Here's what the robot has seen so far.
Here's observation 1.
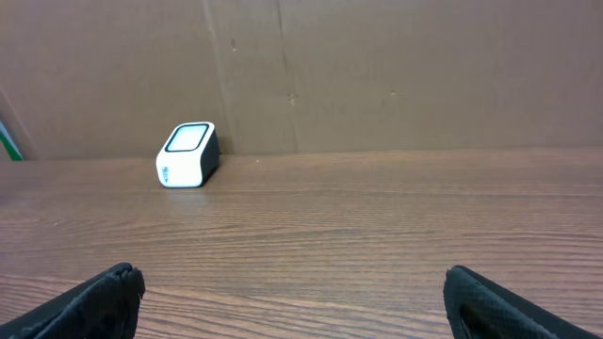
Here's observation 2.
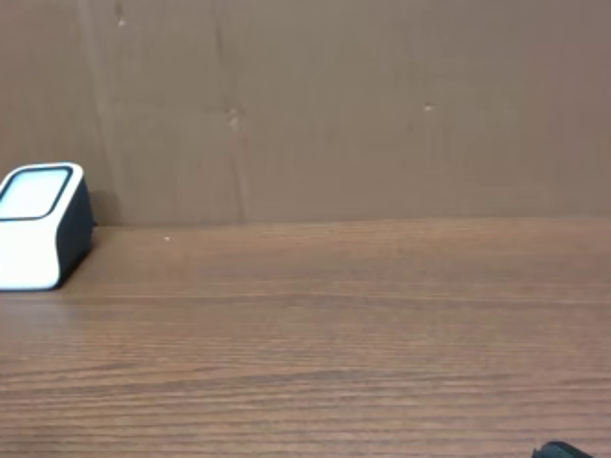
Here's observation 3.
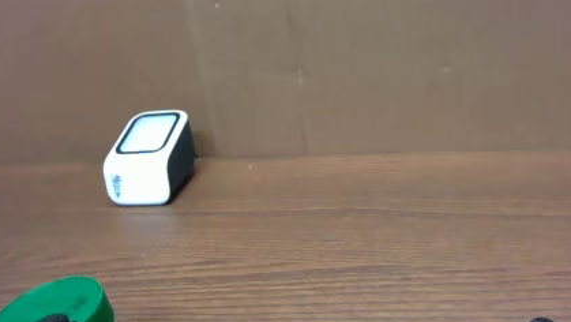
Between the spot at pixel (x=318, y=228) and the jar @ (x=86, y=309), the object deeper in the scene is the spot at pixel (x=318, y=228).
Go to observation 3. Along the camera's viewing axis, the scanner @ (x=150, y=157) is 563 millimeters out.
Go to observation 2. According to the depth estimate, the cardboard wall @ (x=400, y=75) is 575 millimeters from the camera.
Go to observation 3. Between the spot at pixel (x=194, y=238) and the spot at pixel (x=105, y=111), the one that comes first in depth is the spot at pixel (x=194, y=238).
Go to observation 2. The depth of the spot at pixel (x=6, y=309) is 515 millimeters.
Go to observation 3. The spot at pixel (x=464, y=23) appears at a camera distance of 531 millimeters.
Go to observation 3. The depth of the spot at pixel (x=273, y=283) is 397 millimeters.
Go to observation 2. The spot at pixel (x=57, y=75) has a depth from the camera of 615 millimeters.
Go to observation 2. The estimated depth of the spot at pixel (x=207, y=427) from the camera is 361 millimeters.
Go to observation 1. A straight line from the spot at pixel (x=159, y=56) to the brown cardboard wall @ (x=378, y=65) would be 442 millimeters long.
